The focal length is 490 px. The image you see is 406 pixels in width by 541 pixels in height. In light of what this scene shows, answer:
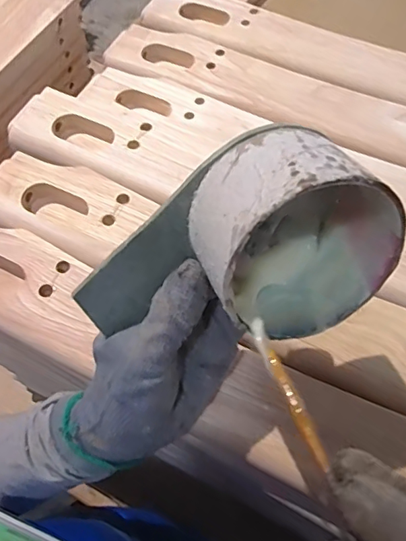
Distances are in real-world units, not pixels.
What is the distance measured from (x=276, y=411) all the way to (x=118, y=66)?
0.391 metres

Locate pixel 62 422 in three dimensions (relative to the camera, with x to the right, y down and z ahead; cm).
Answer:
(-8.2, 8.8, 27.6)

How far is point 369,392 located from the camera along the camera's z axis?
0.319m

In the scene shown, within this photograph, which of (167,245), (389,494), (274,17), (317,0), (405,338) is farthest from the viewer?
(317,0)

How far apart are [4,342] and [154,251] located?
1.132ft

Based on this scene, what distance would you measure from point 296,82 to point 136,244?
0.344 m

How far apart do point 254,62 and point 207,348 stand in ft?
1.164

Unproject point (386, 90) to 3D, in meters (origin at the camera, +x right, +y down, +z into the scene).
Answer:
(0.177, -0.174, 0.491)

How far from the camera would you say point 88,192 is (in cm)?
40.0

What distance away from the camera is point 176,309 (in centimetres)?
23.5

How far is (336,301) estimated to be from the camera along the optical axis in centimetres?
23.7

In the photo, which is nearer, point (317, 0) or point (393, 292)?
point (393, 292)

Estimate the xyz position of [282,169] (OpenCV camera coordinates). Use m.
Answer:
(0.030, -0.039, 0.191)

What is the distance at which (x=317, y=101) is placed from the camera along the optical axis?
0.485 metres

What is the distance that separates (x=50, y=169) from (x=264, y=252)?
22.8 centimetres

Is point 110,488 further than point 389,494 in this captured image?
Yes

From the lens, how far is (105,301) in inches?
9.44

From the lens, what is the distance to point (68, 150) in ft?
1.356

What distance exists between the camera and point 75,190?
0.397m

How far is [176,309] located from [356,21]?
35.39 inches

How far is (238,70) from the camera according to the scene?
508 mm

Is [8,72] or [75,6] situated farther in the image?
[75,6]

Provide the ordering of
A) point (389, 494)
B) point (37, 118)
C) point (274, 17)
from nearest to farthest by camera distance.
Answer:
point (389, 494) → point (37, 118) → point (274, 17)
